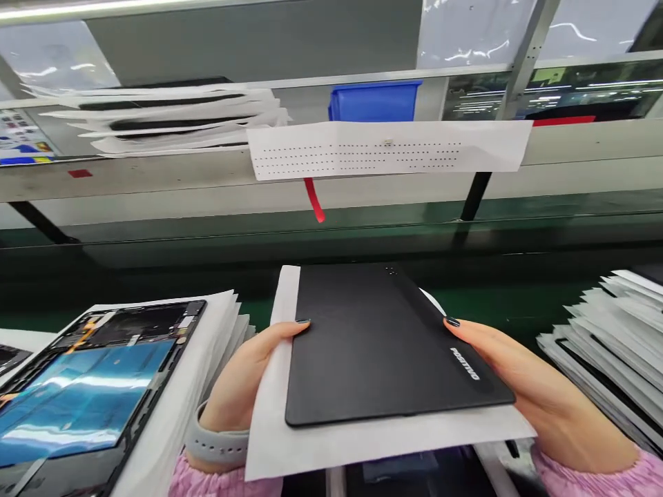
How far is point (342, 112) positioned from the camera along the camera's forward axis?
51.9 centimetres

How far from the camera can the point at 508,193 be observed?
4.705 feet

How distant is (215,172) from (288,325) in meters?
0.24

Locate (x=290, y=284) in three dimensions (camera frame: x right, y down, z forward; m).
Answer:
(-0.054, 0.064, 0.285)

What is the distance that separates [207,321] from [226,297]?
4.9 centimetres

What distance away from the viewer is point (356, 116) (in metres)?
0.53

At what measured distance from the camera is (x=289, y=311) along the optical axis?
9.18 inches

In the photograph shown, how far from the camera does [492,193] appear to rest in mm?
1410

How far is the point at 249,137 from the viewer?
0.22 m

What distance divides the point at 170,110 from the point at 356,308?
327 mm

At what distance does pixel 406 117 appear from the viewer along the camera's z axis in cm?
52.6

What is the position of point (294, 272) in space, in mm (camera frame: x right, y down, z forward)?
(-54, 48, 320)

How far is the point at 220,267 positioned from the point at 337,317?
103.7 cm

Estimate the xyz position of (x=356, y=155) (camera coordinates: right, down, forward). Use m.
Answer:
(0.026, -0.130, 0.224)

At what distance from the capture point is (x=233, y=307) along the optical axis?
32.4 centimetres

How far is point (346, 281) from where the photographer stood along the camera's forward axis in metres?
0.29
